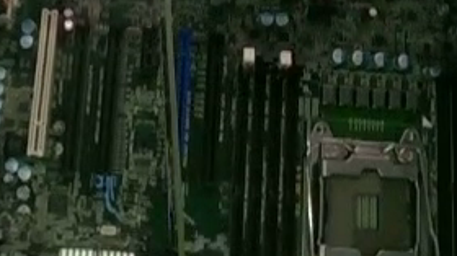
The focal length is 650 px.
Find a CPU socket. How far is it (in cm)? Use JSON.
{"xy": [368, 214], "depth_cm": 37.9}
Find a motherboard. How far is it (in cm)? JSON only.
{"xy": [320, 149], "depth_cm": 38.1}
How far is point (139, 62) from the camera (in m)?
0.388
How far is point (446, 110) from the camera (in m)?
0.393
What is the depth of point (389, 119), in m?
0.392
